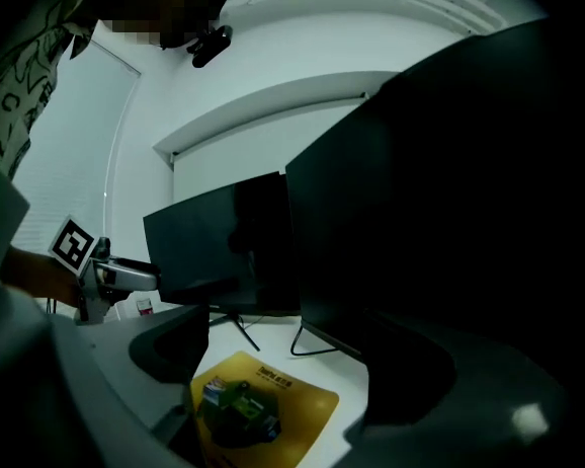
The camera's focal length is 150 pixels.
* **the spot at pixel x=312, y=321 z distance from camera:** 245 millimetres.
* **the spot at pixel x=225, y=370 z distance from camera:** 265 millimetres.
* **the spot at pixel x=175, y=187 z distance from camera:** 802 millimetres.
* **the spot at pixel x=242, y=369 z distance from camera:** 271 millimetres.
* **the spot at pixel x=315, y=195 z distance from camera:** 217 millimetres.
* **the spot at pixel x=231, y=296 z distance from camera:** 407 millimetres.
